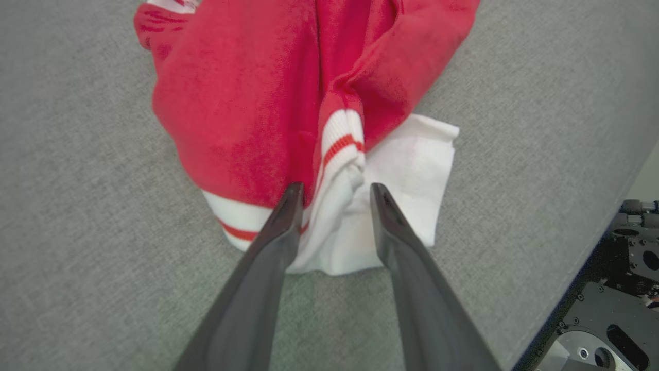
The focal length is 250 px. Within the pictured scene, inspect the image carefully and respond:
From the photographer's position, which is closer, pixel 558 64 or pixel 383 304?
pixel 383 304

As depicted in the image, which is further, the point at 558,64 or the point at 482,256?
the point at 558,64

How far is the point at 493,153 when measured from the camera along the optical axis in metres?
0.12

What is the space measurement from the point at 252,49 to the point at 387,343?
0.411 ft

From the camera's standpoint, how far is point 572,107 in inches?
5.43

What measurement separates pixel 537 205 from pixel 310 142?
0.11 meters

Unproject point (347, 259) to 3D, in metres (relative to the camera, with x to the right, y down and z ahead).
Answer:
(0.007, 0.034, 0.102)

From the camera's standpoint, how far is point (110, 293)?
91 millimetres

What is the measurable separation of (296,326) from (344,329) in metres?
0.02

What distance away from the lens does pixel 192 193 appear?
105 millimetres

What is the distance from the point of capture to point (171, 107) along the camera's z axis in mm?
94

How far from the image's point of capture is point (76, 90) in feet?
0.40

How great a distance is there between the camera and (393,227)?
8.0 cm

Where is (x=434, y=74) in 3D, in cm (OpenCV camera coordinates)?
(4.4, -4.3, 10.4)

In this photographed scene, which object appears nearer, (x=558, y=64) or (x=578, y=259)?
(x=578, y=259)

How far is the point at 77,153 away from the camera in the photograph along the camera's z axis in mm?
110

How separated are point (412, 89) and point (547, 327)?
0.12 metres
